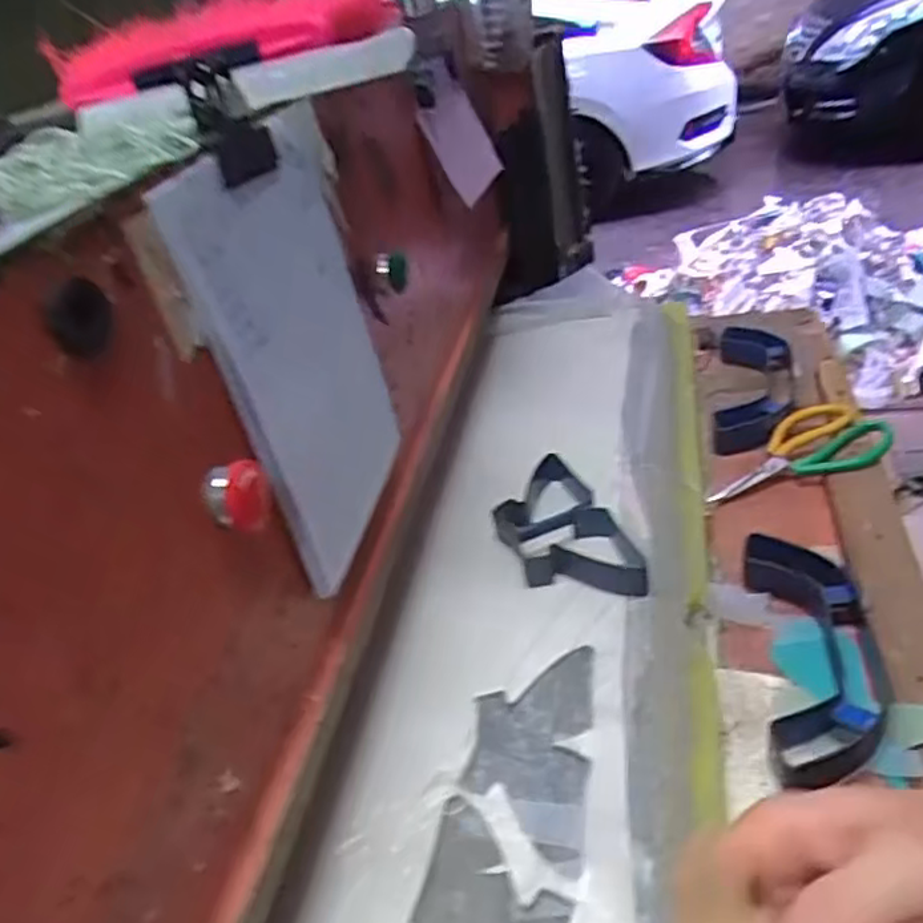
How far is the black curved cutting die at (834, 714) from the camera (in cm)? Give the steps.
Edge pixels: (778, 538), (816, 789)
Real span: about 19.3 cm
Apparent span = sqrt((816 - 778)^2 + (789 - 538)^2) = 254 px
Focal length: about 780 px
Depth = focal length * real span / apparent span = 780 * 19.3 / 254 = 59.3 cm
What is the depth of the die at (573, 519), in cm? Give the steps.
Edge pixels: (534, 469), (643, 597)
Real span: about 15.8 cm
Apparent span = sqrt((643 - 534)^2 + (597 - 469)^2) = 168 px
Depth = focal length * real span / apparent span = 780 * 15.8 / 168 = 73.4 cm
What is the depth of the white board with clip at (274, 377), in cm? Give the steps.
Edge pixels: (162, 183), (338, 591)
Real span: about 29.8 cm
Apparent span = sqrt((338 - 162)^2 + (591 - 183)^2) = 444 px
Depth = focal length * real span / apparent span = 780 * 29.8 / 444 = 52.4 cm
